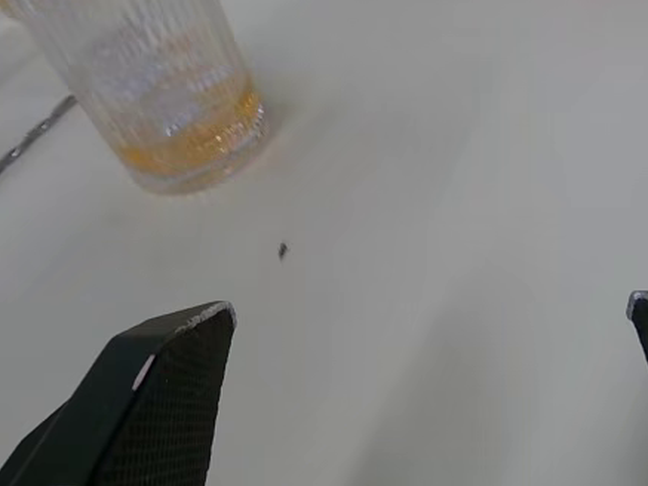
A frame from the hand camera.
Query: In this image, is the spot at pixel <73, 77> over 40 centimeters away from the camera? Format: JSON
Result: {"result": false}
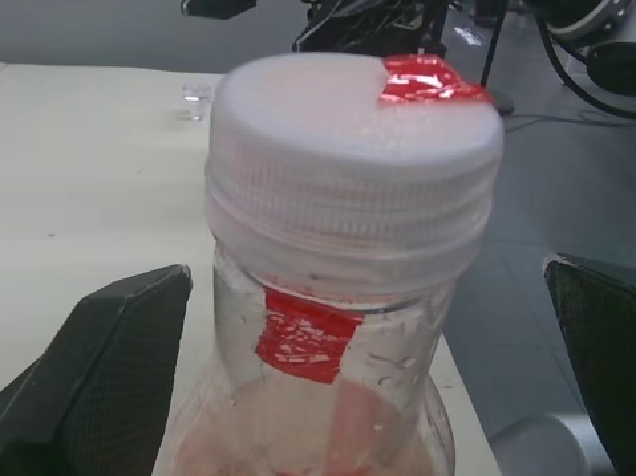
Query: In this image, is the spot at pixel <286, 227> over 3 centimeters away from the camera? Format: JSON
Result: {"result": true}
